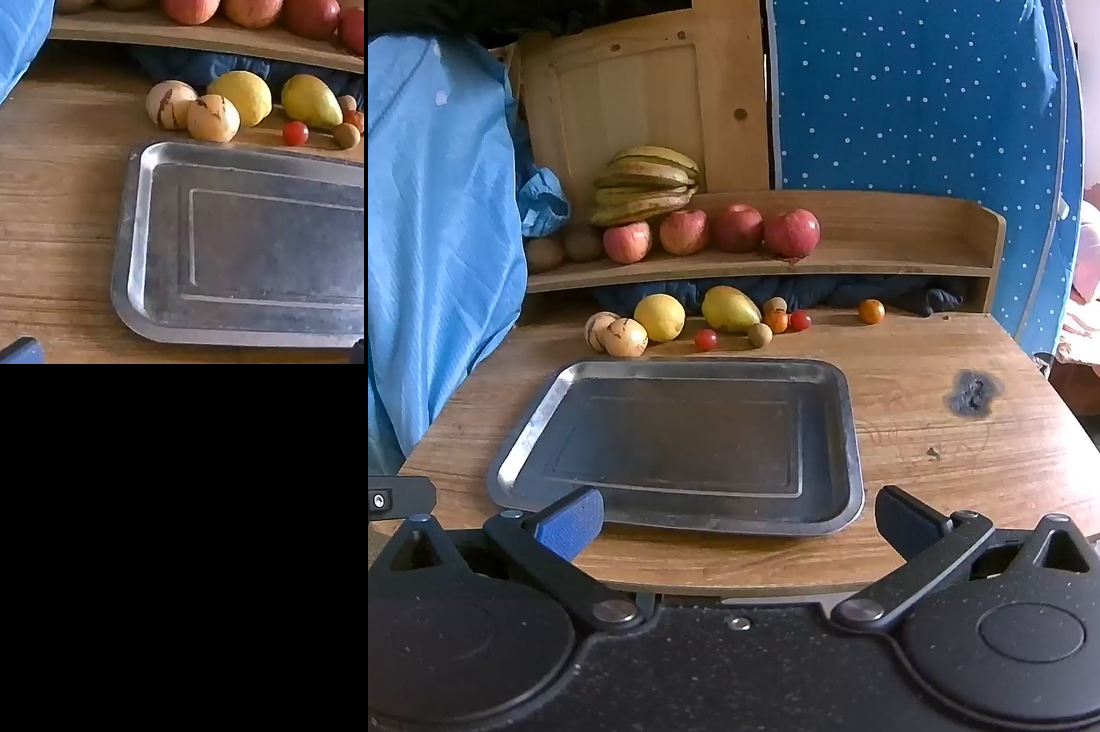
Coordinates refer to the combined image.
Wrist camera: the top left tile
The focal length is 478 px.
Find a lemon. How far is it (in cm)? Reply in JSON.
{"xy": [244, 96], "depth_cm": 44.7}
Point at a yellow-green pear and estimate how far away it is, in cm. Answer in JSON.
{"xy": [312, 101], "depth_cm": 47.3}
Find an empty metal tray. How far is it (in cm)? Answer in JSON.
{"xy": [296, 174], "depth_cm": 43.0}
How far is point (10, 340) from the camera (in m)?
0.268
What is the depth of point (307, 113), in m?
0.479
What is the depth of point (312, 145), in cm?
47.8
